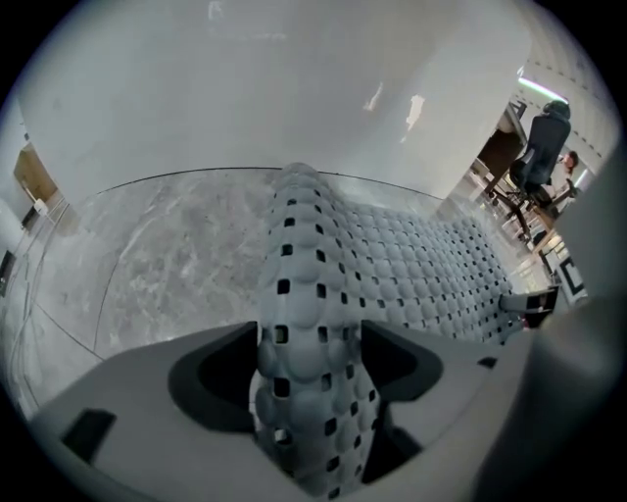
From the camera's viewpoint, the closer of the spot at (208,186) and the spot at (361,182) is the spot at (208,186).
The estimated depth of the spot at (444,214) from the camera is three hundred four millimetres.
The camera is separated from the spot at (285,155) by two hundred fifty millimetres.
